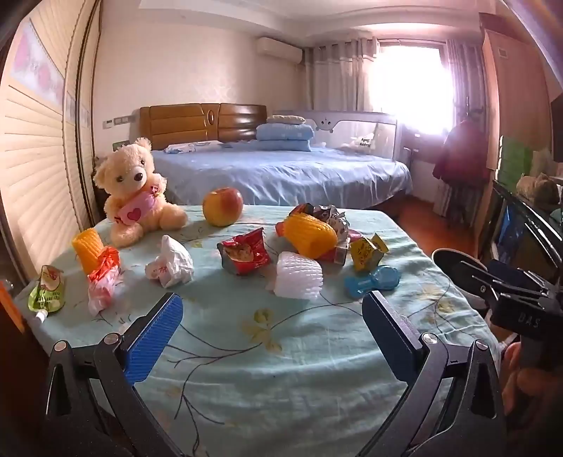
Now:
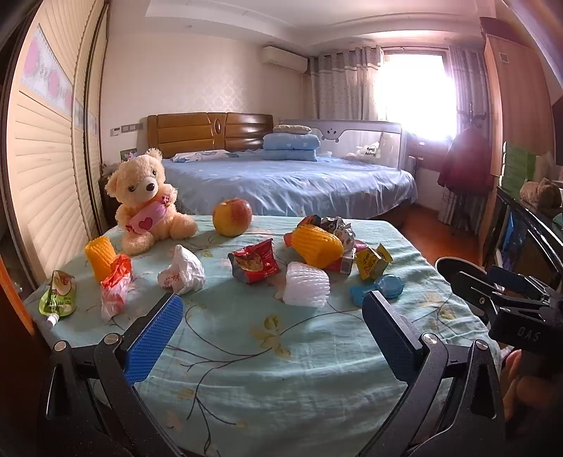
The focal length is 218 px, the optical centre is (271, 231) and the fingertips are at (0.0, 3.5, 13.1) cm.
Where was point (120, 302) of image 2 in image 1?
[107, 296]
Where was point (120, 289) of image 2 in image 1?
[107, 282]
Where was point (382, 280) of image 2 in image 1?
[378, 271]
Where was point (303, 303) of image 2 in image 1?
[295, 295]
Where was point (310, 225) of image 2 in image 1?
[303, 214]
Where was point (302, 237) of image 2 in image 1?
[294, 226]
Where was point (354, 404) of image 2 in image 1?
[349, 402]
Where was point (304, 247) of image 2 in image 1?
[297, 237]
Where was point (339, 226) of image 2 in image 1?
[333, 215]
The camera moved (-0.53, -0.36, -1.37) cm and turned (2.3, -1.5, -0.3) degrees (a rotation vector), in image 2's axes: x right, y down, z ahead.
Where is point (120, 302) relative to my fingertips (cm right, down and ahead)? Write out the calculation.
Match in image 1: (107, 296)
Lens distortion: too large to triangulate
Depth ≈ 24.4 cm
Right of the camera ≈ -21.4 cm
Down from the camera ≈ 10.2 cm
Offset = (right, down, depth) − fingertips = (-21.4, 10.2, 24.4) − (0.0, 3.5, 13.1) = (-21.4, 6.7, 11.3) cm
Between the fingers? no
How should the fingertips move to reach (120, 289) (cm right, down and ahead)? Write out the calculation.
Match in image 1: (107, 282)
Lens distortion: too large to triangulate
Depth ≈ 25.6 cm
Right of the camera ≈ -22.1 cm
Down from the camera ≈ 8.5 cm
Offset = (right, down, depth) − fingertips = (-22.1, 8.5, 25.6) − (0.0, 3.5, 13.1) = (-22.1, 5.0, 12.5) cm
Between the fingers? no
